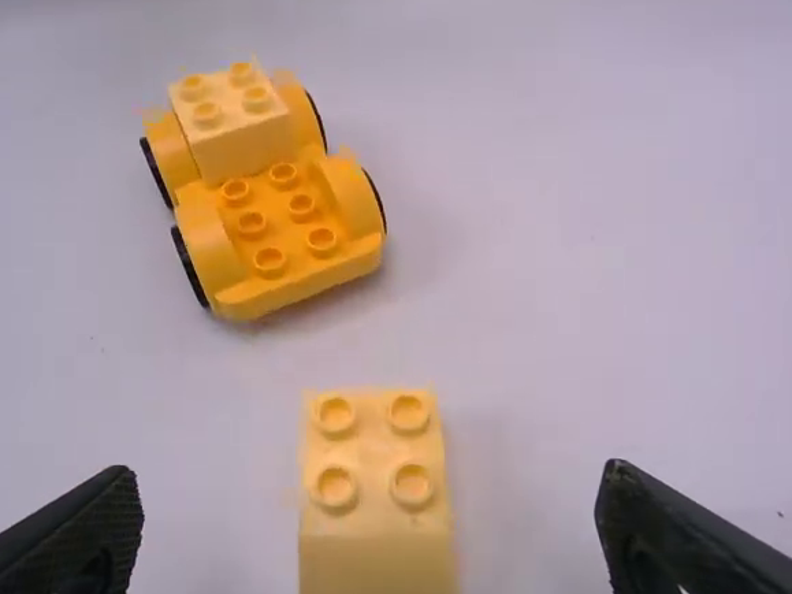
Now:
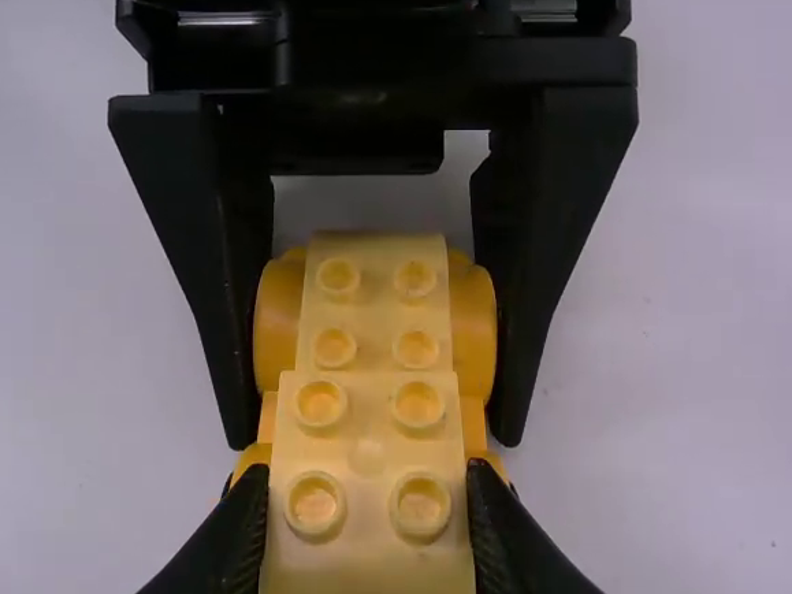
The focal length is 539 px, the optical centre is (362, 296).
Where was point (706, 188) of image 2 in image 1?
[437, 57]
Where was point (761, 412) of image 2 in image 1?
[487, 162]
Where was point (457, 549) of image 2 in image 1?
moved
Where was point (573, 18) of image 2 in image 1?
out of view
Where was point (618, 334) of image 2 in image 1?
[389, 145]
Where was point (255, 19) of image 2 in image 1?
out of view
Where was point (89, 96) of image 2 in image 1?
out of view
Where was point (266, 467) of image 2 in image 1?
on the gripper
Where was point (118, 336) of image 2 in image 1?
[24, 231]
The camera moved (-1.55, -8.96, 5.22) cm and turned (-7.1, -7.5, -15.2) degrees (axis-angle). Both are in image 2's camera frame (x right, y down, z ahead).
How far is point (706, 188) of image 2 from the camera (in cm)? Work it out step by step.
Same point in image 1: (437, 57)
Lens distortion: small
With the camera's turn undone = (437, 57) rotated by (7.1, 7.5, 15.2) degrees = (594, 4)
Shift in y = 4 - 188 = -184 px
Pixels from centre = 4 - 296 = -292 px
Depth = (focal length * move down - pixels from centre * move ahead) / shift = (539 * (-8.96) - (-292) * 5.22) / (-184) = (-4829.44 - (-1524.24)) / (-184) = -3305.2 / (-184) = 18.0 cm
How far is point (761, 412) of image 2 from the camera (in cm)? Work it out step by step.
Same point in image 1: (487, 162)
Lens distortion: small
With the camera's turn undone = (487, 162) rotated by (7.1, 7.5, 15.2) degrees = (613, 132)
Shift in y = 132 - 412 = -280 px
Pixels from centre = 132 - 296 = -164 px
Depth = (focal length * move down - pixels from centre * move ahead) / shift = (539 * (-8.96) - (-164) * 5.22) / (-280) = (-4829.44 - (-856.08)) / (-280) = -3973.36 / (-280) = 14.2 cm
